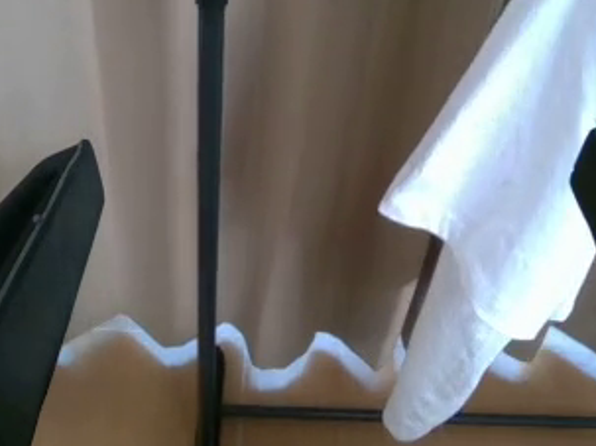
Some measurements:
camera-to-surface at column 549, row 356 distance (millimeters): 1215
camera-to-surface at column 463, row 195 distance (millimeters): 378
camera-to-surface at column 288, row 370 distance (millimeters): 1124
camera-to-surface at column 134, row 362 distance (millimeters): 1146
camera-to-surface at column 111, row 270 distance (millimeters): 1049
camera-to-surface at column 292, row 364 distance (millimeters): 1128
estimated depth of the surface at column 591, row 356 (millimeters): 1199
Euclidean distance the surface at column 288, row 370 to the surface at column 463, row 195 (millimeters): 801
